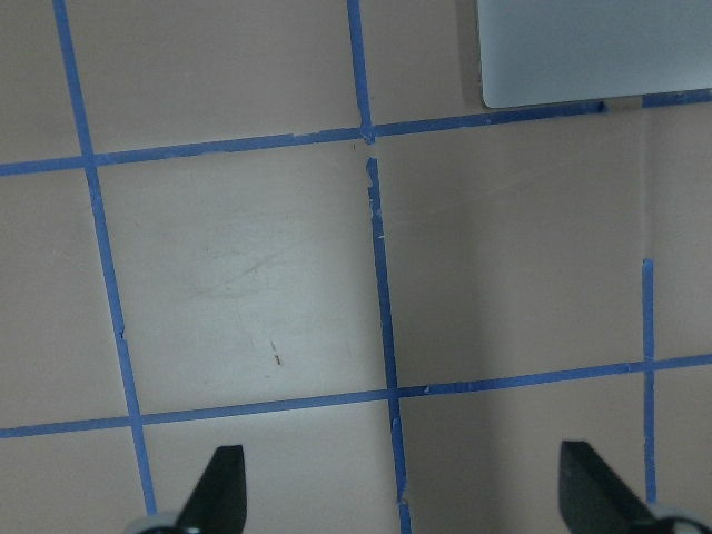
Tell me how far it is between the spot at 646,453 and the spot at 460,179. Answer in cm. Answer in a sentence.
The actual distance between the spot at 646,453 and the spot at 460,179 is close to 32.1 centimeters.
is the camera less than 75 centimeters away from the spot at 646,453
yes
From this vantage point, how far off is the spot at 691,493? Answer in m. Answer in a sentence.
The spot at 691,493 has a depth from the camera of 0.513 meters.
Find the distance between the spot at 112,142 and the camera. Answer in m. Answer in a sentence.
The spot at 112,142 appears at a camera distance of 0.431 meters.
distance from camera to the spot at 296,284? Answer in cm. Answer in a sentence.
In camera coordinates, the spot at 296,284 has a depth of 45.9 centimeters.
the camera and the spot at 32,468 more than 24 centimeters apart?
yes
